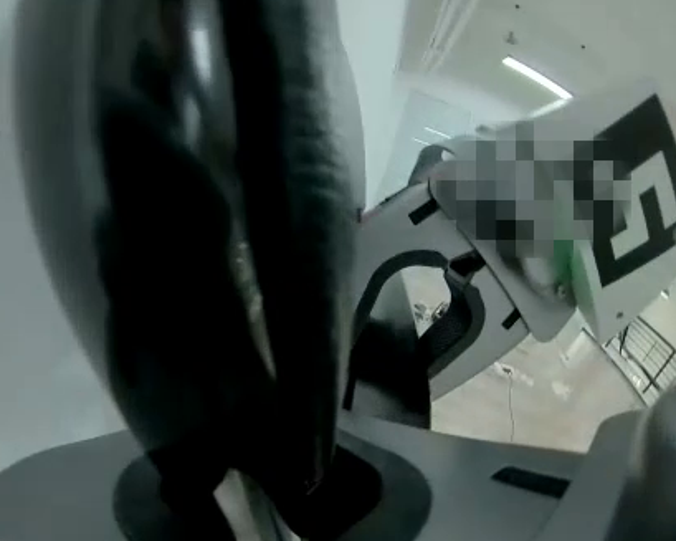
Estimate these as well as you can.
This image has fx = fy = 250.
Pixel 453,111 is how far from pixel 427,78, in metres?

0.66

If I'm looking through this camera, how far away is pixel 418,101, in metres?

3.68

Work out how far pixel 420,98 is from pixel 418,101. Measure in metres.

0.06

